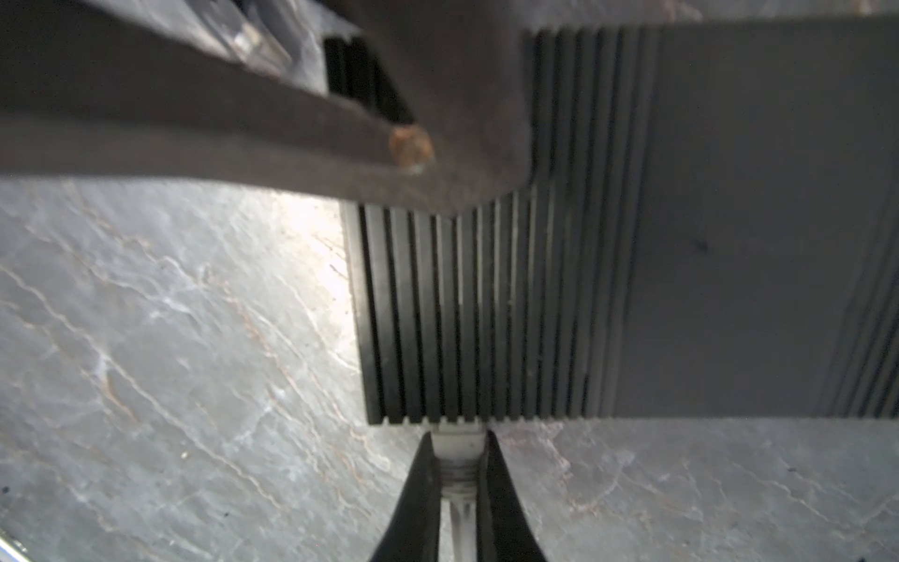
<question>Please report the left/right offset of the point at (458, 445) from the gripper. Reply in plain English.</question>
<answer>Best guess: 0.2 cm to the right.</answer>
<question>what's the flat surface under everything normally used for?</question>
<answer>Setting or working on things</answer>
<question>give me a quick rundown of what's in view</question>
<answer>A dark, flat object with a plain panel between ridged sections lies on a veined, marble-look surface. A blurry dark part, probably a gripper jaw, covers its upper left, and a slim dark and pale tip points up at its lower edge. I can't tell exactly what the ridged object is.</answer>
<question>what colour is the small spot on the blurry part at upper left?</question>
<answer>Orange-brown</answer>
<question>Looking at the gripper, is the point at (681, 244) off to its left or its right? Reply in plain English.</question>
<answer>For the point at (681, 244), it's right.</answer>
